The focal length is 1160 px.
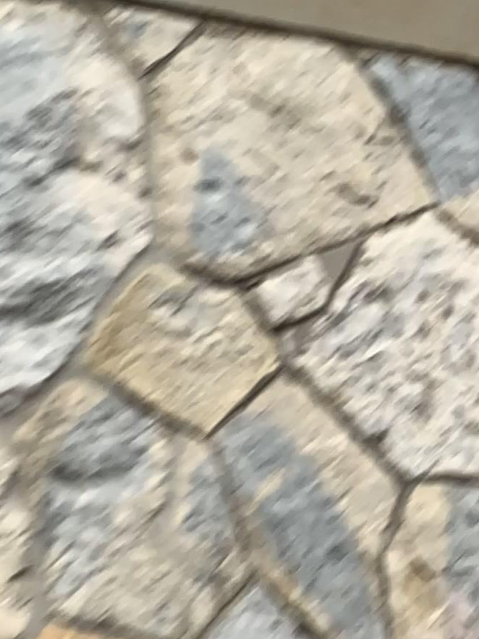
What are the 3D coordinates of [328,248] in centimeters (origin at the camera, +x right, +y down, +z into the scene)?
(14, -11, 188)

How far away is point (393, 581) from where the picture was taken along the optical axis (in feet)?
6.09

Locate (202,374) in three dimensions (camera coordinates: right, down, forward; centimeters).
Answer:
(-6, 8, 175)

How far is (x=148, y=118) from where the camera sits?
1768 millimetres

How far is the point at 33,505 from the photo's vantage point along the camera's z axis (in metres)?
1.60

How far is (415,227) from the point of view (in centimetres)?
198

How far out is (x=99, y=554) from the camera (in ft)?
5.37

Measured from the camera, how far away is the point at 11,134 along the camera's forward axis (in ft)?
5.45

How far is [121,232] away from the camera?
67.6 inches

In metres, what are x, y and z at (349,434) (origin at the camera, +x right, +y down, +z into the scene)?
(0.18, 0.18, 1.86)

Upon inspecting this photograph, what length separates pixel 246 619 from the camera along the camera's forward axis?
173 centimetres

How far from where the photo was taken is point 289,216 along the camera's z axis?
6.10ft
